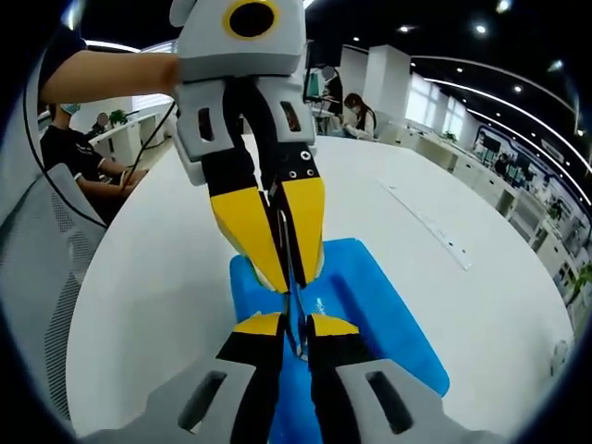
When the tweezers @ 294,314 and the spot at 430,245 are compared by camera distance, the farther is the spot at 430,245.
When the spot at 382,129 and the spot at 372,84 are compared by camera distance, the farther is the spot at 372,84.
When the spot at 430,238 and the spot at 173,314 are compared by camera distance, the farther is the spot at 430,238.
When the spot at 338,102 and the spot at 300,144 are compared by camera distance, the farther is the spot at 338,102.
